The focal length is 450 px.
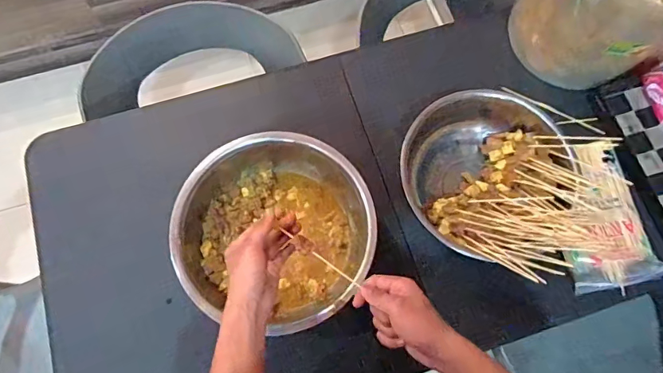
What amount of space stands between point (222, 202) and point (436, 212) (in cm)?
35.5

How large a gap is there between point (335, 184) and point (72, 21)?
50.13 inches

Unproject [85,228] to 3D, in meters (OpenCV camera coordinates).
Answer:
(-0.455, 0.077, 0.828)

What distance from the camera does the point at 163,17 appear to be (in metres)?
0.918

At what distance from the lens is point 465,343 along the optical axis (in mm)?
472

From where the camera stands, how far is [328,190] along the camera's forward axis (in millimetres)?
766

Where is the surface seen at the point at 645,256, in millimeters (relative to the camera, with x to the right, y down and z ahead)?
(512, 114, 729)

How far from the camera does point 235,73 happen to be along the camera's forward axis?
100.5 cm

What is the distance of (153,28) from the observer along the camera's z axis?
0.914 m

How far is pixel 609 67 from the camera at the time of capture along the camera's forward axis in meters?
0.758

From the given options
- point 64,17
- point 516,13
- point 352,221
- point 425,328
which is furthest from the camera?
point 64,17

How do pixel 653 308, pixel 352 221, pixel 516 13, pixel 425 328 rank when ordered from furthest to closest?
pixel 653 308, pixel 516 13, pixel 352 221, pixel 425 328

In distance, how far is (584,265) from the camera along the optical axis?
0.741 m

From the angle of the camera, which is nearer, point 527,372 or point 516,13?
point 516,13

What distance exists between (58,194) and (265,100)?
1.499ft

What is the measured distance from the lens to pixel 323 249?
2.457ft

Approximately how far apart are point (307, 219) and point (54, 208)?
451 millimetres

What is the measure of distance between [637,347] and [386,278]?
82.7 centimetres

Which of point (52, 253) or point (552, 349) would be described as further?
point (552, 349)

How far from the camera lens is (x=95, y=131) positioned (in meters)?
0.871

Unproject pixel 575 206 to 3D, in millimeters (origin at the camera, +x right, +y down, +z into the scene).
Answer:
(376, 30, 688)

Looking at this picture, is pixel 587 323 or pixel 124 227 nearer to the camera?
pixel 124 227

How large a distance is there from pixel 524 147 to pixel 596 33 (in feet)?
0.672
